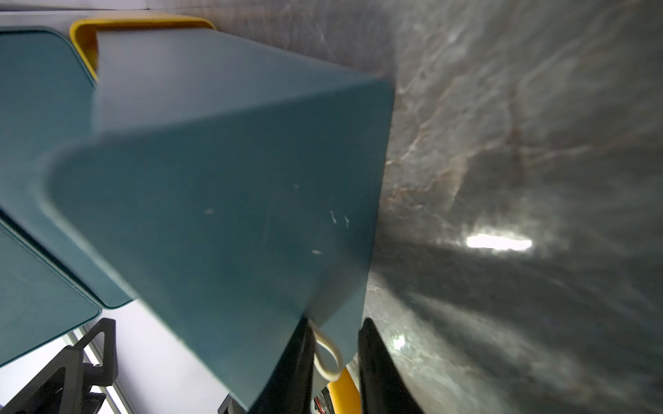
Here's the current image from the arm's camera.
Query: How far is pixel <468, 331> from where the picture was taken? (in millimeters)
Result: About 75 mm.
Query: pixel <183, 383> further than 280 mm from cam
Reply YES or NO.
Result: YES.
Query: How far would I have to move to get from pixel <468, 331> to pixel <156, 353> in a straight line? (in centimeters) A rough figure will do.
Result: About 75 cm.
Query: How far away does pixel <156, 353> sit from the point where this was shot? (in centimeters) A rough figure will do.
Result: About 57 cm.
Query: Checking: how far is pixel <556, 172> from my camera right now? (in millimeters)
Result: About 43 mm.
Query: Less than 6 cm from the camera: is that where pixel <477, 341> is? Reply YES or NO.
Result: NO.
